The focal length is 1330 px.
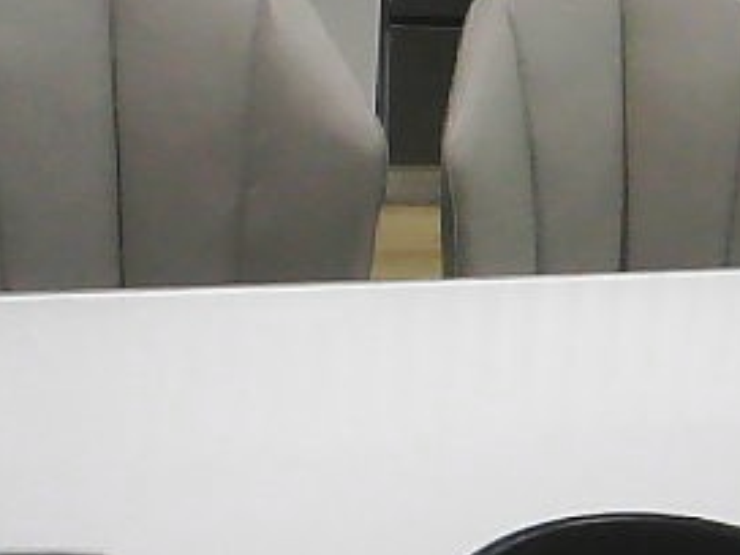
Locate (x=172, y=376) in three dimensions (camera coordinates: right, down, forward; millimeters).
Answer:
(-115, 59, 812)

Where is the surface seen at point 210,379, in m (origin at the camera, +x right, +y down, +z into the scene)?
(-0.093, 0.061, 0.810)

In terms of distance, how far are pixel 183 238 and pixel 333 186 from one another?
17.0 centimetres

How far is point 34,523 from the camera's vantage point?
65.6cm

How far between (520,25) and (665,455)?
73.8cm

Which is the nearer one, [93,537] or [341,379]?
[93,537]

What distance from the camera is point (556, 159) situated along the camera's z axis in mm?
1393

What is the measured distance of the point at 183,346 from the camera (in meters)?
0.85

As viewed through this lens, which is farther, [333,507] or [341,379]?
[341,379]

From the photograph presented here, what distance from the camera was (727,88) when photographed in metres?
1.41

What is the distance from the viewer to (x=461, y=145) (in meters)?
1.29

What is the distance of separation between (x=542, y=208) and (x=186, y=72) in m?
0.38

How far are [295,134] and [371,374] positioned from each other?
21.21 inches

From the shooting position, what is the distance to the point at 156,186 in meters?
1.37

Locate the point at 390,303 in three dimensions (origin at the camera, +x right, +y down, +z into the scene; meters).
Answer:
(0.014, 0.018, 0.934)

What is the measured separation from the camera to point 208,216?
4.488 ft

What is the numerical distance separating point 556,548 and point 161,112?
942 millimetres

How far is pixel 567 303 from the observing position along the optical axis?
946 mm

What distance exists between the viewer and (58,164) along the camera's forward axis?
133.9 centimetres

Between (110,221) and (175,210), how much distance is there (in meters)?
0.06
